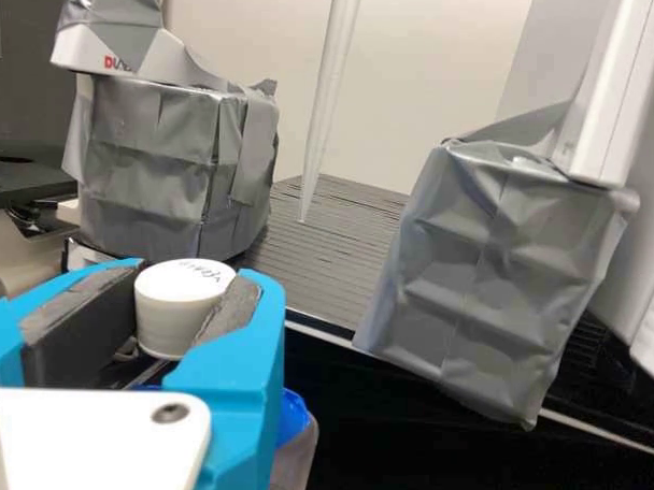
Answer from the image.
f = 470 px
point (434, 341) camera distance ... 9.1 inches
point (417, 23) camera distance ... 27.4 inches
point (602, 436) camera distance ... 9.7 inches
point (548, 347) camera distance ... 8.4 inches
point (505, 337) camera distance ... 8.6 inches
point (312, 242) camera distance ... 16.4 inches
